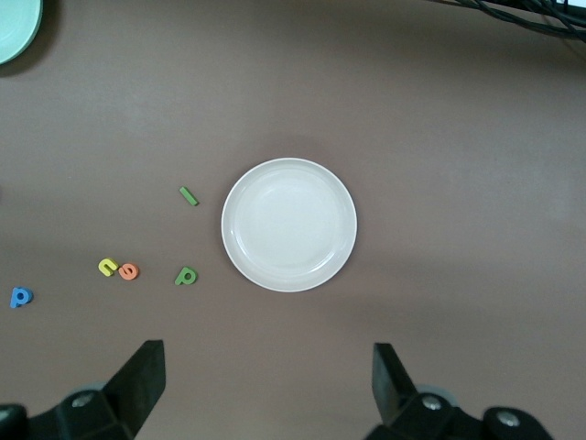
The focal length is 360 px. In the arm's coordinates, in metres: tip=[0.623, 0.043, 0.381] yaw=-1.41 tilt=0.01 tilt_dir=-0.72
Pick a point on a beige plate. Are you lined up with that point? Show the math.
Beige plate: at (290, 224)
Where the gripper would land: (283, 234)
Error right in the picture ≈ 0.011 m
Error up in the picture ≈ 0.014 m
Picture right, in the arm's axes = (cos(yaw), sin(yaw)) = (cos(-1.41), sin(-1.41)) = (0.160, -0.987)
Picture up, in the arm's axes = (-sin(yaw), cos(yaw)) = (0.987, 0.160)
Move = error right × picture right + error up × picture up = 0.011 × (0.160, -0.987) + 0.014 × (0.987, 0.160) = (0.016, -0.009) m
Goal = tip + move = (0.623, 0.043) + (0.016, -0.009) = (0.639, 0.034) m
Length of the move = √(0.016² + (-0.009)²) = 0.018 m
Lined up (within 0.02 m)? 0.018 < 0.02, so yes
